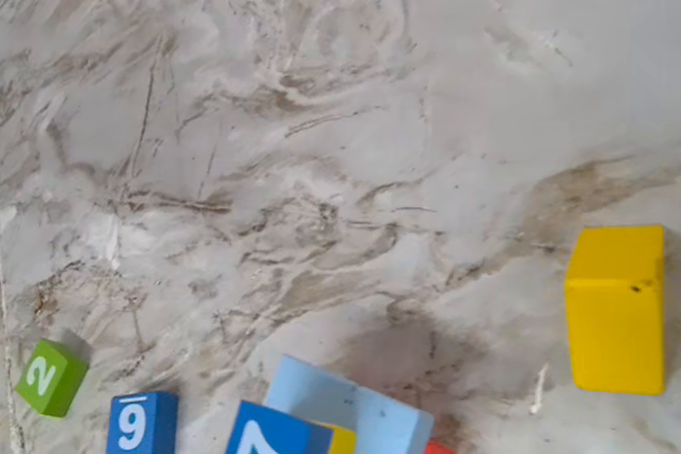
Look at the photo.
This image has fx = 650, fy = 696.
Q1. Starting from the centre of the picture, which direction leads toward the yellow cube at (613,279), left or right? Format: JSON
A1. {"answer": "right"}

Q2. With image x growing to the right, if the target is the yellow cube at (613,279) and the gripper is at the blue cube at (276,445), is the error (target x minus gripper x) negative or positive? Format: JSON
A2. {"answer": "positive"}

